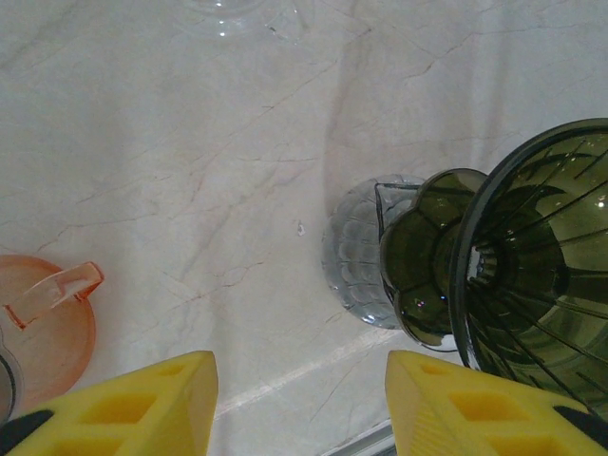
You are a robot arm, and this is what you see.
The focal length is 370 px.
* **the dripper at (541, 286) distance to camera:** 16.5 cm
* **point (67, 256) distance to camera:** 25.9 cm
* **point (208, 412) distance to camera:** 8.5 cm
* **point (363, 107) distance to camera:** 28.1 cm
